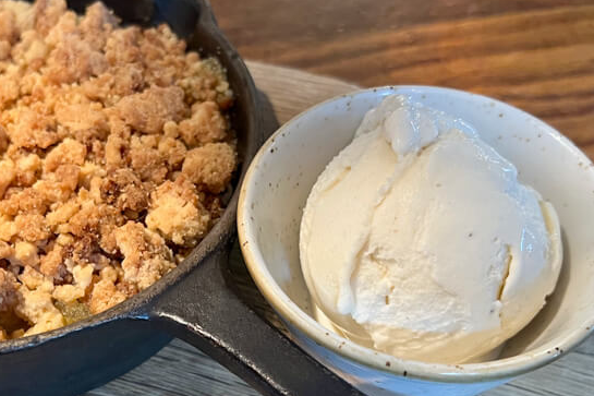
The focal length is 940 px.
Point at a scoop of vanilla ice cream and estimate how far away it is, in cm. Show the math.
Position in the image: (426, 240)
Opposite edges: (337, 155), (520, 330)
Size in pixels = sqrt((520 - 337)^2 + (330 - 155)^2) = 253 px
Actual size: about 6.6 cm
Distance from the camera = focal length * actual size / size in pixels = 940 * 6.6 / 253 = 24.5 cm
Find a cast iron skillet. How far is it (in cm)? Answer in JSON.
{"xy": [146, 312], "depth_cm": 23.3}
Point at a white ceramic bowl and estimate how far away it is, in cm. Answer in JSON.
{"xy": [532, 164], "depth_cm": 26.8}
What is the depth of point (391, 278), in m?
0.243
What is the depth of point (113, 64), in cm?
30.1
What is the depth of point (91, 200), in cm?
26.5
